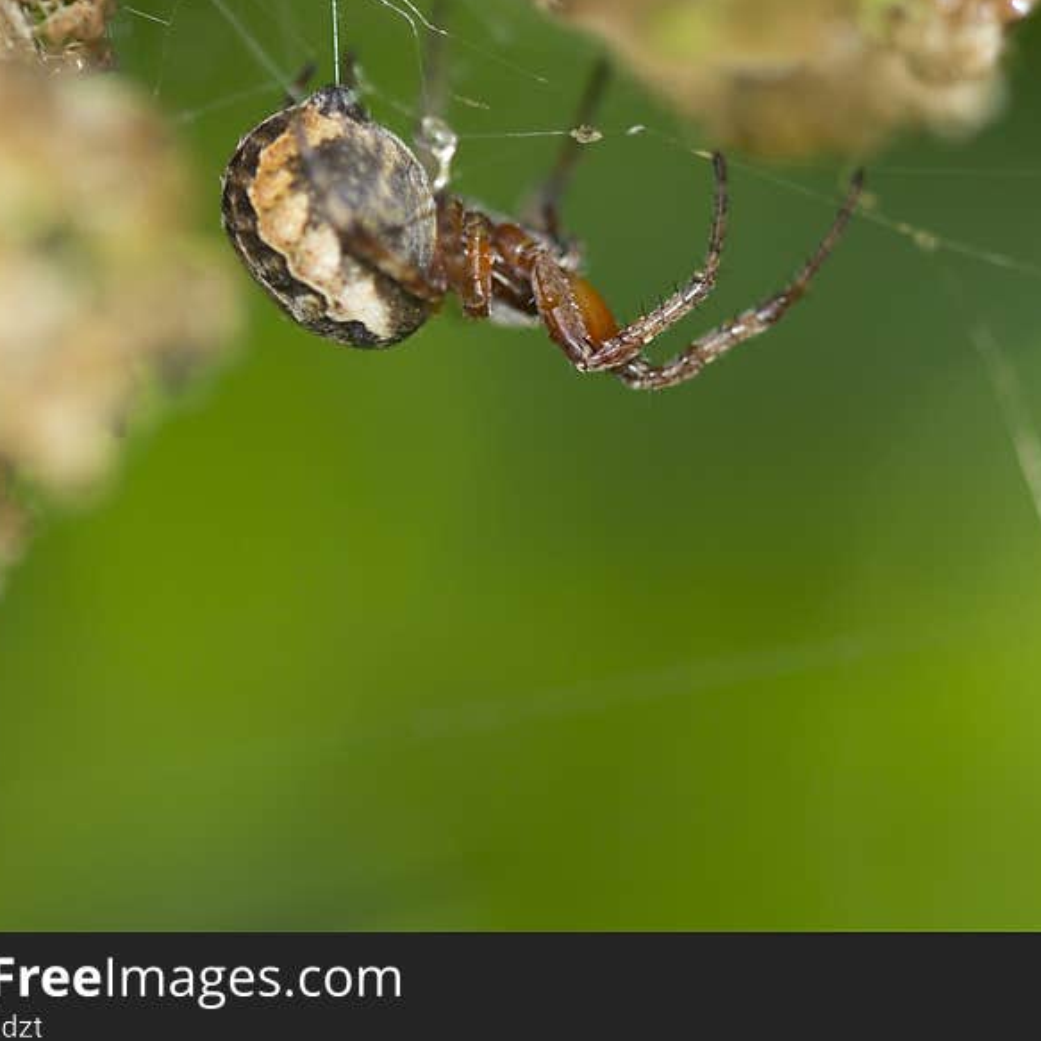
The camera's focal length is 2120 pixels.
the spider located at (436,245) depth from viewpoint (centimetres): 6.0
